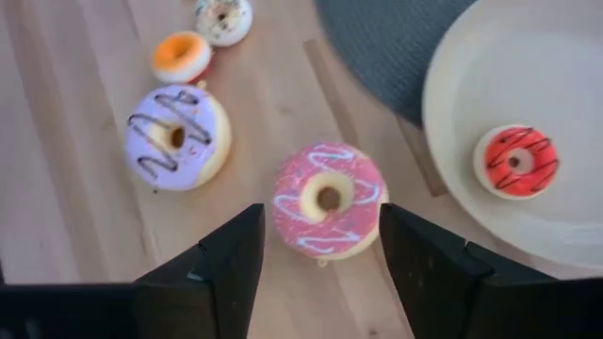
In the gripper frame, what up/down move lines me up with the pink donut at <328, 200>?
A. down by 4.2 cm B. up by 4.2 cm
A
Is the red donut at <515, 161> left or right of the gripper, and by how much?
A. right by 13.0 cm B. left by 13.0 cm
A
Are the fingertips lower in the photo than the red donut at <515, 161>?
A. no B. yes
B
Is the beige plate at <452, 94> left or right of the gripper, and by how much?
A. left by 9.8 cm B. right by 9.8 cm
B
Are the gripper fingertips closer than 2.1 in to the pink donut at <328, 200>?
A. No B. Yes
A
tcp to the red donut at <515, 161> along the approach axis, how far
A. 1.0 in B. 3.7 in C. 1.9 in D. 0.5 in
B
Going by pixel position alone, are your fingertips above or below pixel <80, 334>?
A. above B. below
A
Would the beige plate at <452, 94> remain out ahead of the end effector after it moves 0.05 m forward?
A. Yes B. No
A
